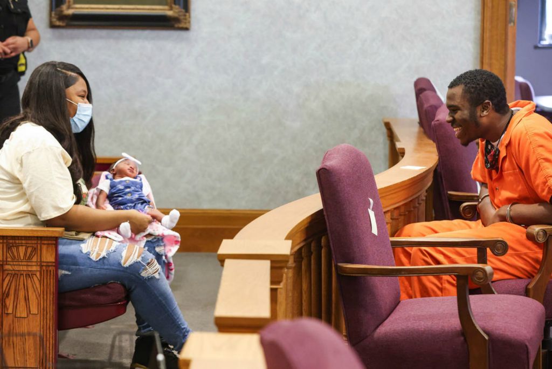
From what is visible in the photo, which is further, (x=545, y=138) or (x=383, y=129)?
(x=383, y=129)

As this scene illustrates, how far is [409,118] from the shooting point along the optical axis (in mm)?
9637

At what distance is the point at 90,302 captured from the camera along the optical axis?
16.7ft

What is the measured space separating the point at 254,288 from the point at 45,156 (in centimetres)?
211

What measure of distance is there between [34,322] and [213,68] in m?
4.92

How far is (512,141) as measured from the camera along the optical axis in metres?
5.12

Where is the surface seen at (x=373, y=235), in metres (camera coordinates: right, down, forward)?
(0.29, 0.15, 4.19)

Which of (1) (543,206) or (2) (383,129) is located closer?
(1) (543,206)

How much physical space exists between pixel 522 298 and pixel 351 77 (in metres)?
5.50

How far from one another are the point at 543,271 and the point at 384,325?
40.3 inches

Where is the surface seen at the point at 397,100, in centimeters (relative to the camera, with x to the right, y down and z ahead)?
(85, -58, 979)

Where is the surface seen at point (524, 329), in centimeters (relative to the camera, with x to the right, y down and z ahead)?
(68, 40, 387)

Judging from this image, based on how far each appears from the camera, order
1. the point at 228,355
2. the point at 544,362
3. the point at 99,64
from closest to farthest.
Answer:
the point at 228,355
the point at 544,362
the point at 99,64

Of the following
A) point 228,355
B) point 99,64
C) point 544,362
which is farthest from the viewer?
point 99,64

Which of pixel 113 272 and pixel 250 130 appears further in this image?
pixel 250 130

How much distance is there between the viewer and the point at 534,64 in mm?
19726

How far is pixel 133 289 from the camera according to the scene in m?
5.22

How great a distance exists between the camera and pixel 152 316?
5.28m

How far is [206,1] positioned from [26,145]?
186 inches

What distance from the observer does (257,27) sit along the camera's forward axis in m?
9.64

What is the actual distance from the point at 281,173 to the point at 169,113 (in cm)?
89

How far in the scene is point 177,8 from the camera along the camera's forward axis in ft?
31.1

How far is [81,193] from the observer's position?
539cm
